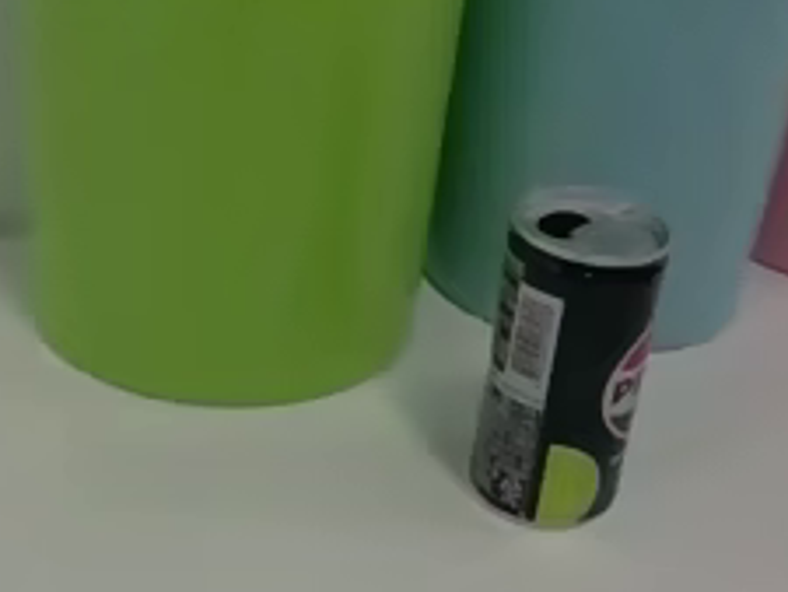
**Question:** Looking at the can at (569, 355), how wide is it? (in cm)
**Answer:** 5.0 cm

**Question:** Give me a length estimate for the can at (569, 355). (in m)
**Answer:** 0.111 m

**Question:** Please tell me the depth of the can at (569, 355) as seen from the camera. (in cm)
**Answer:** 43.2 cm

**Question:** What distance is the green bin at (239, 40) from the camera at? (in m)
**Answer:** 0.429 m

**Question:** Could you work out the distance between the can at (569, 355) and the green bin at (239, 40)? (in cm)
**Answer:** 14.2 cm

